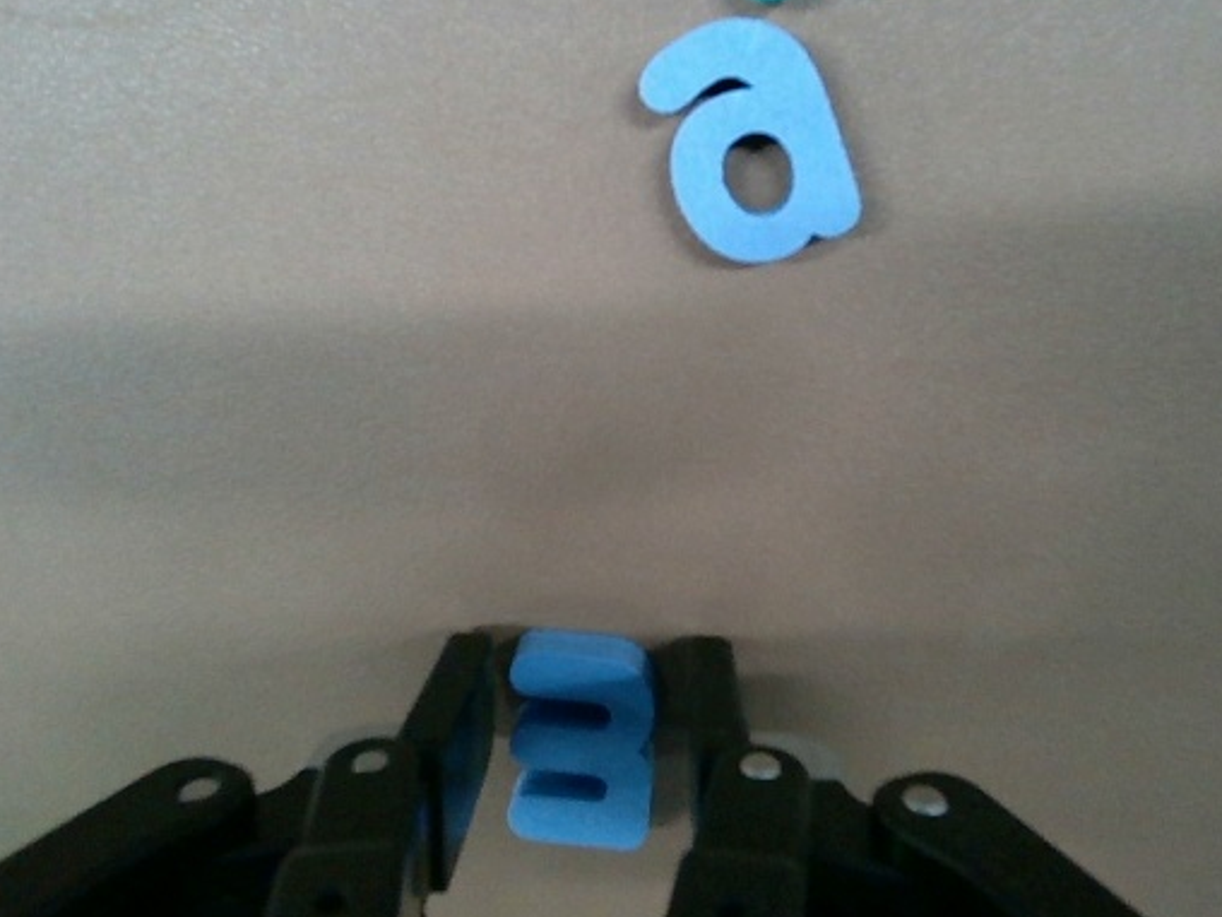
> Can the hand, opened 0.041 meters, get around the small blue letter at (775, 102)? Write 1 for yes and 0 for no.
1
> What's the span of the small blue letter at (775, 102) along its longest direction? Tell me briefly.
The actual length of the small blue letter at (775, 102) is close to 0.032 meters.
